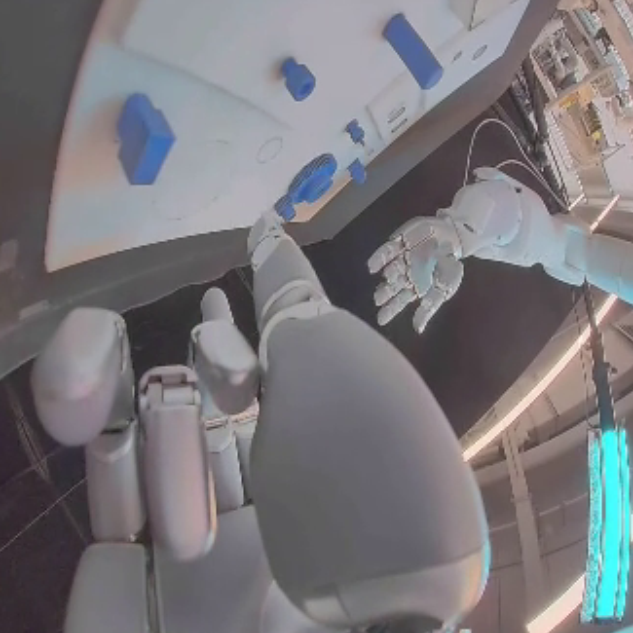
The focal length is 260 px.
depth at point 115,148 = 87 millimeters
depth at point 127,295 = 207 millimeters
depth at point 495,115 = 613 millimeters
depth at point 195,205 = 177 millimeters
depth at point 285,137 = 186 millimeters
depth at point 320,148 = 245 millimeters
